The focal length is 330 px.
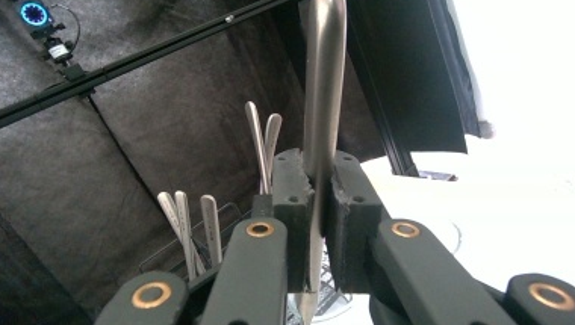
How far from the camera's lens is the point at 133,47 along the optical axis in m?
1.053

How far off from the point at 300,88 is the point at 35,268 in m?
1.112

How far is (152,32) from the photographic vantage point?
42.09 inches

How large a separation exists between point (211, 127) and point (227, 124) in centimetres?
6.5

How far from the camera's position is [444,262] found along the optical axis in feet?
0.205

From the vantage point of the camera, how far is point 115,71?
0.970 metres

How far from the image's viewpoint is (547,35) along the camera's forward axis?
1368 mm

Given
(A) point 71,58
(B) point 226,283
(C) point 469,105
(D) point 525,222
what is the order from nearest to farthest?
(B) point 226,283, (D) point 525,222, (A) point 71,58, (C) point 469,105

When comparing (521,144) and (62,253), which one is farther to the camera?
(521,144)

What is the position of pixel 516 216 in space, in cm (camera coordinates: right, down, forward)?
(25.5, 6.0, 36.7)

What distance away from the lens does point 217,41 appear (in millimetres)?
1166

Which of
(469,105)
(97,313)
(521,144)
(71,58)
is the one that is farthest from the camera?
(469,105)

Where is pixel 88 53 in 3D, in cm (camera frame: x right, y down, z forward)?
(-61.9, -33.9, 100.0)

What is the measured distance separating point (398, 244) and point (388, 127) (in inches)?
61.20

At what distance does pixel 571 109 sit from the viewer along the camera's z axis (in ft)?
4.759

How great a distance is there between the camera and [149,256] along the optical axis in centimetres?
114.8

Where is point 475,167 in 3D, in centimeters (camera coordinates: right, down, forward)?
(91.2, 2.1, 159.6)

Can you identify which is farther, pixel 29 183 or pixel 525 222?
pixel 29 183

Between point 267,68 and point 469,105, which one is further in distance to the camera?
point 469,105

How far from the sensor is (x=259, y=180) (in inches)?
53.33

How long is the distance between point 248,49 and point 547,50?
4.145ft

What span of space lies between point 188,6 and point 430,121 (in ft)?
3.554

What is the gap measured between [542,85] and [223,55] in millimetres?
1419
